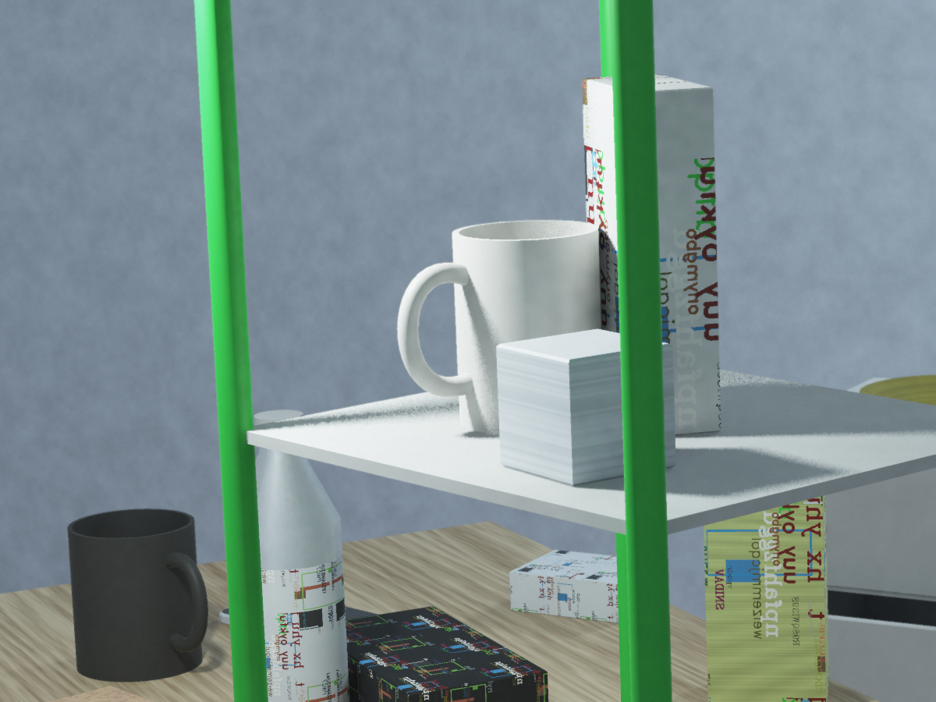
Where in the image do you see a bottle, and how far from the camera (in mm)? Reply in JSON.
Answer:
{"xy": [300, 579], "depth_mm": 1696}

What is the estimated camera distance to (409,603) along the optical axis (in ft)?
6.903

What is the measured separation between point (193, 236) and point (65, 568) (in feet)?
2.480

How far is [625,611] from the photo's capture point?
1594 millimetres

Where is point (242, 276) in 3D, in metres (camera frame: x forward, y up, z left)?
(1.393, 0.037, 0.112)

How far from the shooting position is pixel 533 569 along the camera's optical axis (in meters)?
2.068

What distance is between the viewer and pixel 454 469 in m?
1.299

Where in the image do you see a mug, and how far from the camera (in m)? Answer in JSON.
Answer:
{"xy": [504, 303], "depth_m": 1.359}

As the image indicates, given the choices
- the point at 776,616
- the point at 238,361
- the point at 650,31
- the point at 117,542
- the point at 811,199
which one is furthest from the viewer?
the point at 811,199

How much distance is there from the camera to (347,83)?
4.980 metres

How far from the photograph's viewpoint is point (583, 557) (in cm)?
209.8

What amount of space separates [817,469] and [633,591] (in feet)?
0.447

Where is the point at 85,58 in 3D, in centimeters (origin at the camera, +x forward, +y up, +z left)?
(526.4, 54.6, 71.5)

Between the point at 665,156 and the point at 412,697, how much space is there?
1.562 ft

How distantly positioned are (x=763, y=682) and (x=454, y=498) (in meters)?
3.226

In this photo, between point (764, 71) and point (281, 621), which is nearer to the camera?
point (281, 621)

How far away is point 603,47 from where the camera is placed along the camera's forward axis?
154.0 centimetres

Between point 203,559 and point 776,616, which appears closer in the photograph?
point 776,616

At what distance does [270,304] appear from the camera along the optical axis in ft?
16.887
